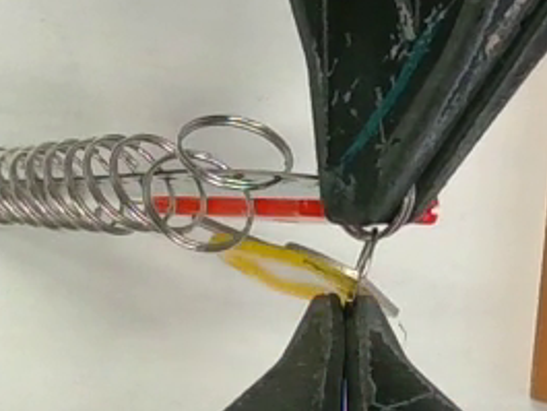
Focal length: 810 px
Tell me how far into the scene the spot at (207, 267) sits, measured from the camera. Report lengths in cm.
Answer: 30.3 cm
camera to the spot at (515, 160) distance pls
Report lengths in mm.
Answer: 384 mm
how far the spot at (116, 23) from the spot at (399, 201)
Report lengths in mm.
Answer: 181 mm
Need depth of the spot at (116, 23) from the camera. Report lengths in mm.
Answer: 286 mm
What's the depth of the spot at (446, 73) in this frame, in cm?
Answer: 11.6 cm
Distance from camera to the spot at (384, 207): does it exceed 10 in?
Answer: no
